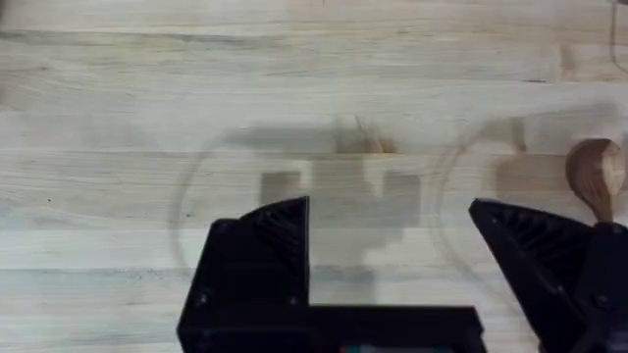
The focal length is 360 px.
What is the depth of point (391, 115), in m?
0.440
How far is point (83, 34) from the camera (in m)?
0.422
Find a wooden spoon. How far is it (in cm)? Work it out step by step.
Position in the image: (596, 163)
Edges: (595, 139), (595, 215)
Size in pixels = 215 - 139 = 76 px
True size ≈ 9.5 cm
Distance from the camera = focal length * true size / size in pixels = 360 * 9.5 / 76 = 45.0 cm
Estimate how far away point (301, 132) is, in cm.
43.6
